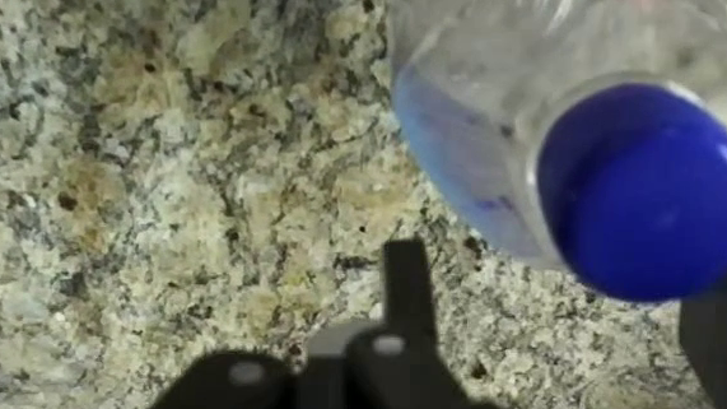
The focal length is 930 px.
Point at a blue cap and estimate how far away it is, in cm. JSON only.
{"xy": [657, 194], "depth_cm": 13.1}
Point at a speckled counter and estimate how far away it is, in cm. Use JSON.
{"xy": [22, 71], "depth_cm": 30.5}
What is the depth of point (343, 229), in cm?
33.0
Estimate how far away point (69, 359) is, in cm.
34.6
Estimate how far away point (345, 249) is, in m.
0.33
